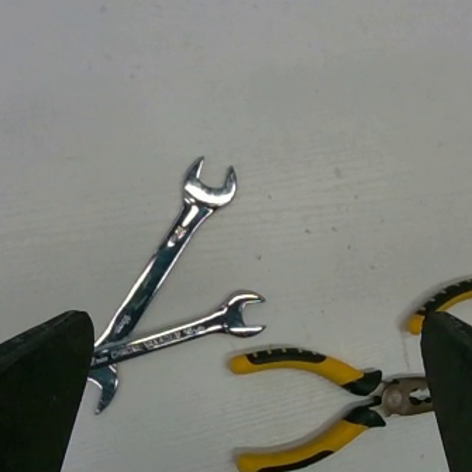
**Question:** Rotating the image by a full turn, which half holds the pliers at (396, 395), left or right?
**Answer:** right

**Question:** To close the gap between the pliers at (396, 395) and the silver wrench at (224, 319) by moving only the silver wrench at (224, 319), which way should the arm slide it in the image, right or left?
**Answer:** right

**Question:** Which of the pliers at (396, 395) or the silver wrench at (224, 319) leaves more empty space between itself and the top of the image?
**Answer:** the pliers

